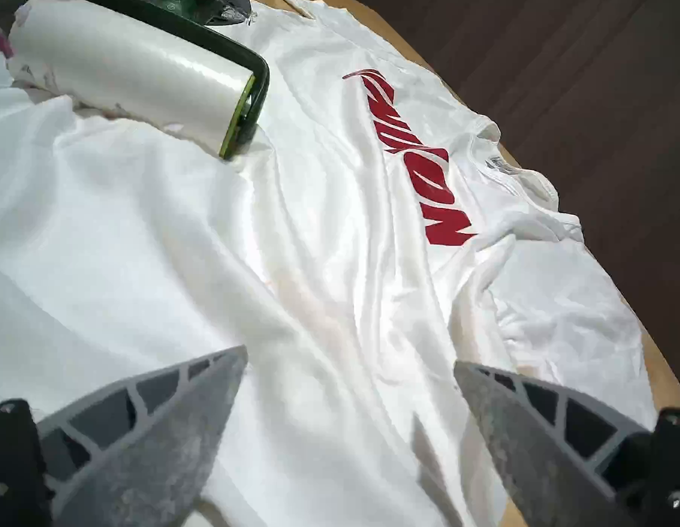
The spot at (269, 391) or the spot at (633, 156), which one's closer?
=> the spot at (269, 391)
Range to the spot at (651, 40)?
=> 29.2 inches
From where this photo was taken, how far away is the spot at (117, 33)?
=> 5.7 inches
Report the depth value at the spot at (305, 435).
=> 4.3 inches
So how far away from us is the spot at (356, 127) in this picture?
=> 10.3 inches
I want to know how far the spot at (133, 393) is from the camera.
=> 3.0 inches
